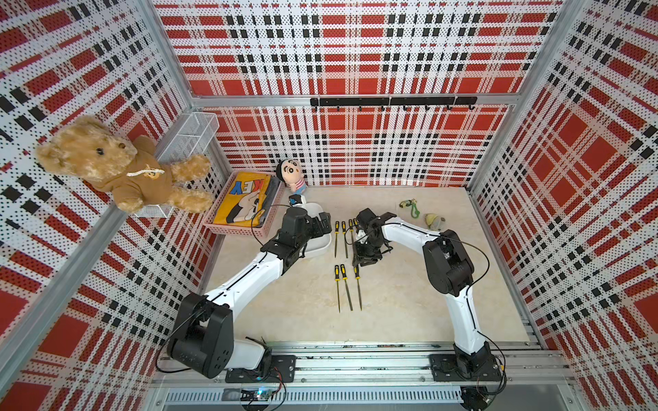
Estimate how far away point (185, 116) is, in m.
0.88
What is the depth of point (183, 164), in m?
0.66
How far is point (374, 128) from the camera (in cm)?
104.4
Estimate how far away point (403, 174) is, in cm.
125.4
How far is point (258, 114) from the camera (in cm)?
97.8
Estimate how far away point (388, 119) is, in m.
1.01
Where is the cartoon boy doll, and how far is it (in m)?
(288, 171), 1.104 m
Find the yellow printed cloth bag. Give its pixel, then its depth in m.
(244, 200), 1.091 m
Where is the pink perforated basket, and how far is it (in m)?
(241, 202), 1.086 m
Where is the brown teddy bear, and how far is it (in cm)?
(136, 178), 56.0 cm
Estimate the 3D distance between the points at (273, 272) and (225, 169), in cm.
76.9
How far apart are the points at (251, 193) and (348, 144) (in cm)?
47.8
